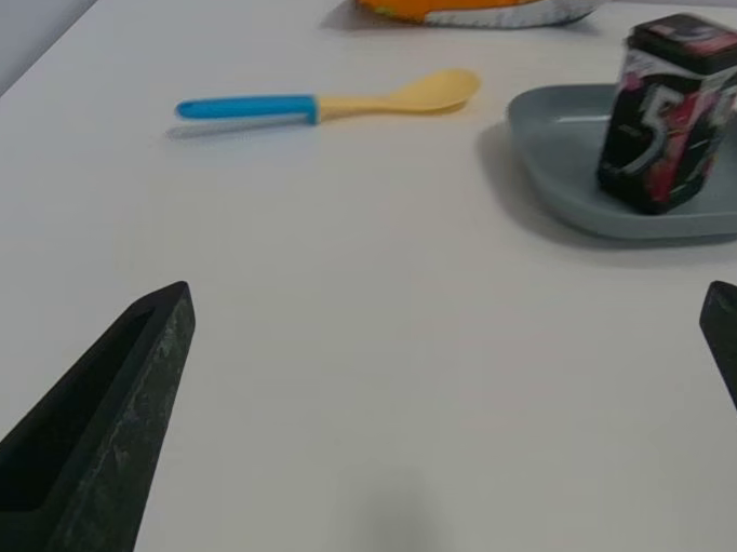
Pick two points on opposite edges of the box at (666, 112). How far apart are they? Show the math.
Real size: about 5.1 cm
Edge pixels: (617, 95), (724, 133)
Size in pixels = sqrt((724 - 617)^2 + (133 - 95)^2) = 114 px
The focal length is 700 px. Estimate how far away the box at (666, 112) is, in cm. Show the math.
Depth = focal length * real size / size in pixels = 700 * 5.1 / 114 = 31.3 cm
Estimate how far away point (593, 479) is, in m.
0.224
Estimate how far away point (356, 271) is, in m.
0.302
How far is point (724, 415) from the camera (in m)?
0.246
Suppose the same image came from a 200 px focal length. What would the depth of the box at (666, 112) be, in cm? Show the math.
Depth = focal length * real size / size in pixels = 200 * 5.1 / 114 = 8.9 cm
